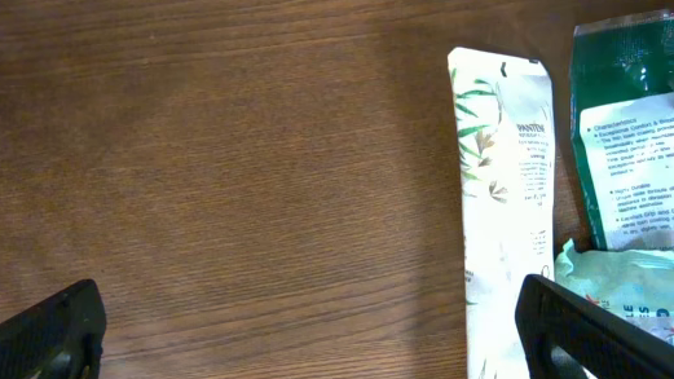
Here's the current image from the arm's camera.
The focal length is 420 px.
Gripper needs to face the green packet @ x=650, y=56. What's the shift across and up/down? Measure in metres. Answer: right: 0.181 metres and up: 0.021 metres
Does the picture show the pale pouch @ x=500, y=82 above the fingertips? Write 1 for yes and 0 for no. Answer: 1
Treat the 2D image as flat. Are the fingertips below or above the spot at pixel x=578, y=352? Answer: above
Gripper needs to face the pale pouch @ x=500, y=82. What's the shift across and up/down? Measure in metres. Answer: right: 0.091 metres and up: 0.014 metres
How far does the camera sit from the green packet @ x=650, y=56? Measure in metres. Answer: 0.222 metres
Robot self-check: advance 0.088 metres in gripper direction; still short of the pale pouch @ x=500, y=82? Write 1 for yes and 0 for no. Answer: 1
